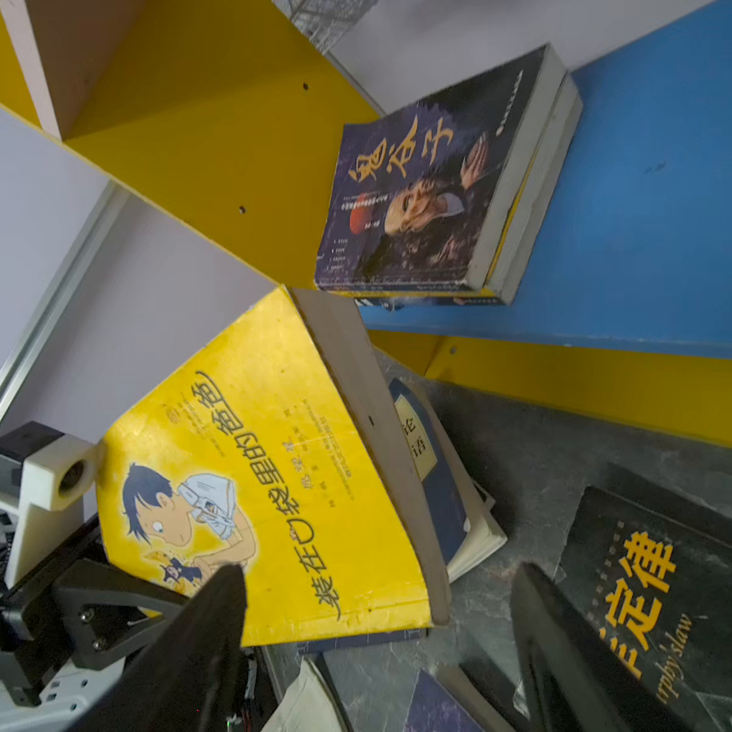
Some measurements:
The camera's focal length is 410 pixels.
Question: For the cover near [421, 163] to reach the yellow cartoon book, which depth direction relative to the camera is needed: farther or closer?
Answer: Closer.

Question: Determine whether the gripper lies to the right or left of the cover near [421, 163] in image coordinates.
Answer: Left.

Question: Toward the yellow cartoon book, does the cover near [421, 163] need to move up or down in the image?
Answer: Down.

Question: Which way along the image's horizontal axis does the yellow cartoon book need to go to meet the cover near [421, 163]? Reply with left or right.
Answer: Right.

